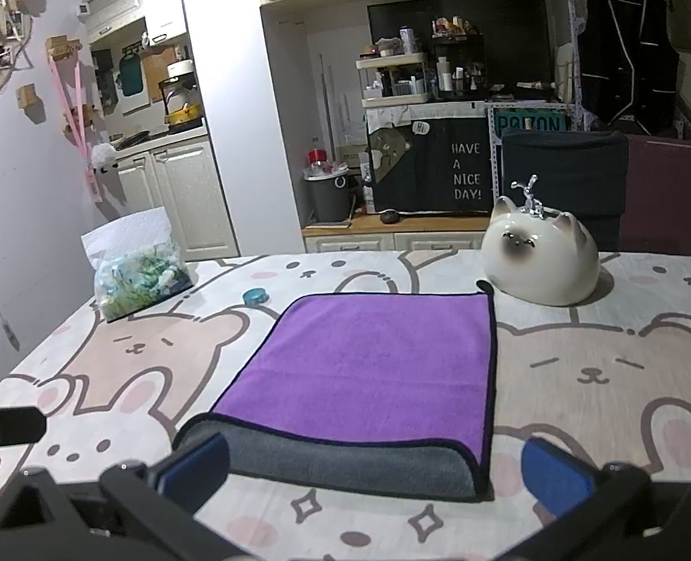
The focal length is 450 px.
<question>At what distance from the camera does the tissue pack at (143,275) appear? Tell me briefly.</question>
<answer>Roughly 0.76m.</answer>
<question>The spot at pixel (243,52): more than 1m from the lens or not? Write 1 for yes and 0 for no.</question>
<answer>1</answer>
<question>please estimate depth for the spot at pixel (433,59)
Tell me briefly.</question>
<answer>Close to 2.07m.</answer>
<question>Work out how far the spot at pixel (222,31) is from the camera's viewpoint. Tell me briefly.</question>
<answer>Approximately 2.05m.</answer>
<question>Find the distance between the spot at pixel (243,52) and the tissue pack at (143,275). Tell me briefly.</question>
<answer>Best guess: 1.78m.</answer>
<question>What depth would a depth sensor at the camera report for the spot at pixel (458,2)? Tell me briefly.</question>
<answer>2.07m.</answer>
